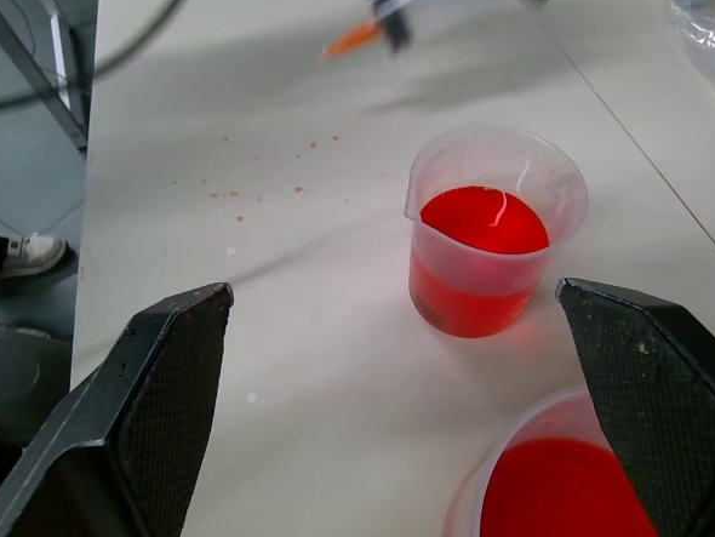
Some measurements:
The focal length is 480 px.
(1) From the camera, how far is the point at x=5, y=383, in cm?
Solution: Around 37.5 cm.
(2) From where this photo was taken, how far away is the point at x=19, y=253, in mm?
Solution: It's 1062 mm away.
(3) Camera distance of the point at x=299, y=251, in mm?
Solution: About 294 mm.
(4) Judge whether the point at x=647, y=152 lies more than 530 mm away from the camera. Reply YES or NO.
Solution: NO
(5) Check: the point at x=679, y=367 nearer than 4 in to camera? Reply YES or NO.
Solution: YES
